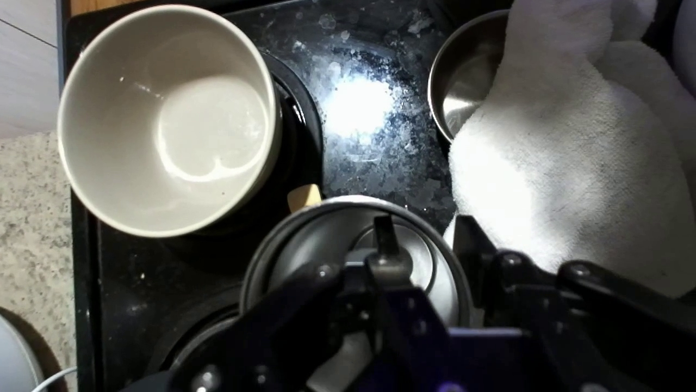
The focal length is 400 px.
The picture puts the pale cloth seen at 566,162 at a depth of 0.242 m.
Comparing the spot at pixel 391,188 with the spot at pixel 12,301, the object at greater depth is the spot at pixel 12,301.
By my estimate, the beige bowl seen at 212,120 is 0.327 m from the camera.
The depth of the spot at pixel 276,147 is 0.259 m.
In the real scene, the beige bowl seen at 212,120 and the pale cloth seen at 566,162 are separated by 0.262 m, point to point.
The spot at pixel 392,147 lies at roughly 0.322 m from the camera.
